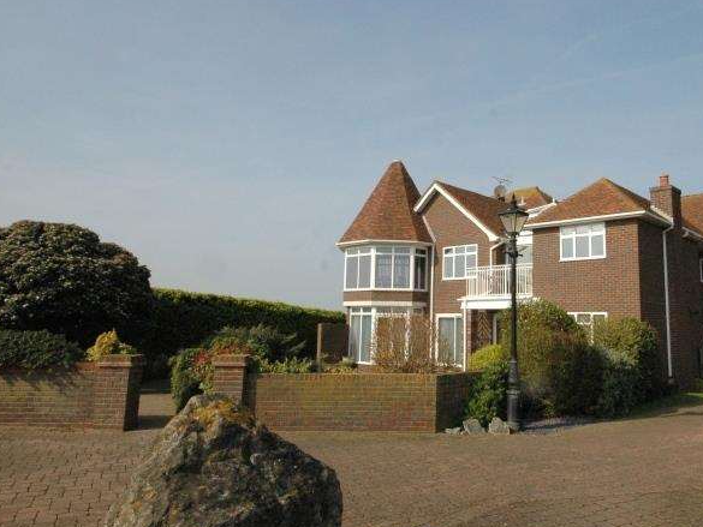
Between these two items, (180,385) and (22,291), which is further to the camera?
(22,291)

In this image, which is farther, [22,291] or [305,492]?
[22,291]

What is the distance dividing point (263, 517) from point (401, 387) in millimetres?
7889

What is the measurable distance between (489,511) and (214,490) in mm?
3400

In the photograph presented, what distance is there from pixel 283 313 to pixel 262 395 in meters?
15.7

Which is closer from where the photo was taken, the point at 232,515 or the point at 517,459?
the point at 232,515

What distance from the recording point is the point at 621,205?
777 inches

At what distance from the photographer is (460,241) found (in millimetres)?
27475

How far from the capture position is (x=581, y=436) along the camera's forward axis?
11.6 m

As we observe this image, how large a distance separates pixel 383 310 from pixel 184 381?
580 inches

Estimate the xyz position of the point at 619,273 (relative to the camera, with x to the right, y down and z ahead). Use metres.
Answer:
(9.19, 0.36, 19.73)

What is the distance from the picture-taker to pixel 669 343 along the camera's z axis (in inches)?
793

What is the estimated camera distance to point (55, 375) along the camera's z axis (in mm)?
12951

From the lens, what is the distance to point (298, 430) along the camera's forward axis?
12324 millimetres

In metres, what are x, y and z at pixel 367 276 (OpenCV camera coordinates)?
(0.87, 0.62, 28.98)

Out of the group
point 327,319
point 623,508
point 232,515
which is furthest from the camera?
point 327,319

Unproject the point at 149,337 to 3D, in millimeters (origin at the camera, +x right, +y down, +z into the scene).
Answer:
(-7007, 2636, 23377)

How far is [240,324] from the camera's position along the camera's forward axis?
25.7 meters

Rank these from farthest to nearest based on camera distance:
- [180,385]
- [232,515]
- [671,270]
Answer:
1. [671,270]
2. [180,385]
3. [232,515]

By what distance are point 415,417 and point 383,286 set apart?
16499 mm

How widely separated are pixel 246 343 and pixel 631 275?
12812 mm

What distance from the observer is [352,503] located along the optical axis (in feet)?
23.9

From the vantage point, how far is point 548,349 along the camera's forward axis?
574 inches
